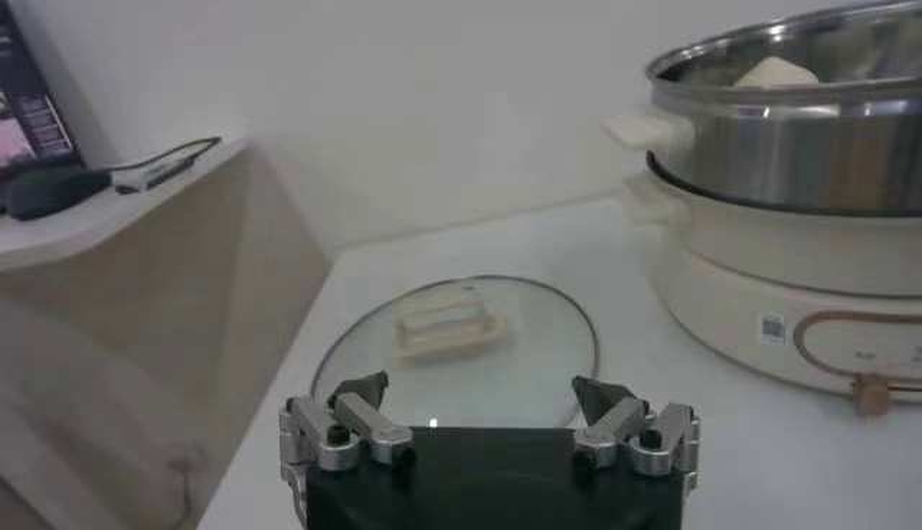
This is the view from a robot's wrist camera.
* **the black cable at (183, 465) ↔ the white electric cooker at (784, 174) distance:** 1207 millimeters.
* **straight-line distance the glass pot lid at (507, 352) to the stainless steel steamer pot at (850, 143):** 303 millimeters.
